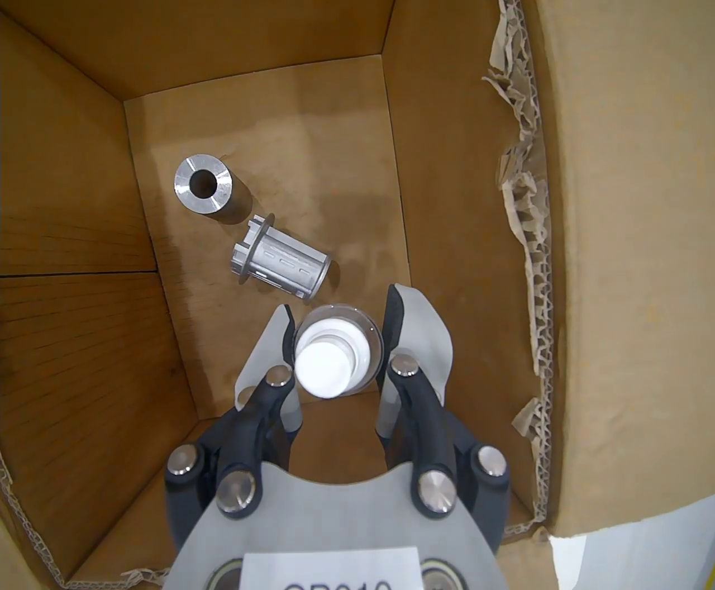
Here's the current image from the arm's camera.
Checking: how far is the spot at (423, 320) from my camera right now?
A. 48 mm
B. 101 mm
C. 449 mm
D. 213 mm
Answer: B
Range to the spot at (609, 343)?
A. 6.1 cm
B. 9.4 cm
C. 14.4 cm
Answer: B
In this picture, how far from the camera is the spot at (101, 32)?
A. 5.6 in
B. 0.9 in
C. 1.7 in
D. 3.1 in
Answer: A
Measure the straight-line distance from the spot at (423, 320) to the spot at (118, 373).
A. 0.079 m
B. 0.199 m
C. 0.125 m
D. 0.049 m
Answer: B
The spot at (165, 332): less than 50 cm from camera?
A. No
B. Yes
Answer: B
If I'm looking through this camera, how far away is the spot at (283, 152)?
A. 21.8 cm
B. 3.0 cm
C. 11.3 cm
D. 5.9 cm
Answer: A
